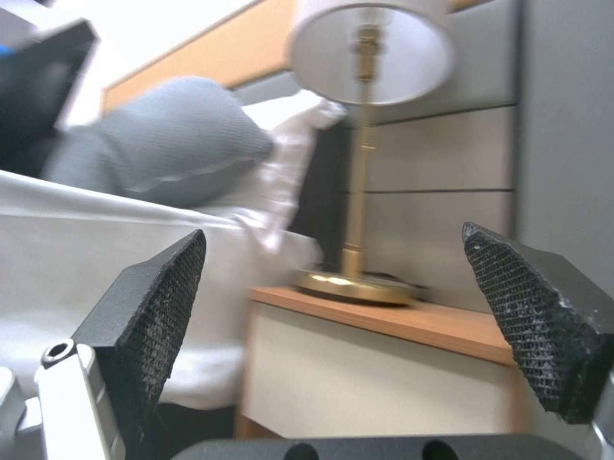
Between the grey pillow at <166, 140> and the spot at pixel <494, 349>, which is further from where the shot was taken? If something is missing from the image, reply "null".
the grey pillow at <166, 140>

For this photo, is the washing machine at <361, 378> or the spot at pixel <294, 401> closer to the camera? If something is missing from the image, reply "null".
null

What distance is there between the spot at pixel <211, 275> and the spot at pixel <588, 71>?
72.0cm

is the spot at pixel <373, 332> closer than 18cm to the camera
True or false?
false

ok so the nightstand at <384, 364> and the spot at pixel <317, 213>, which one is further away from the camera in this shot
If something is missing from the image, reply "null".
the spot at pixel <317, 213>

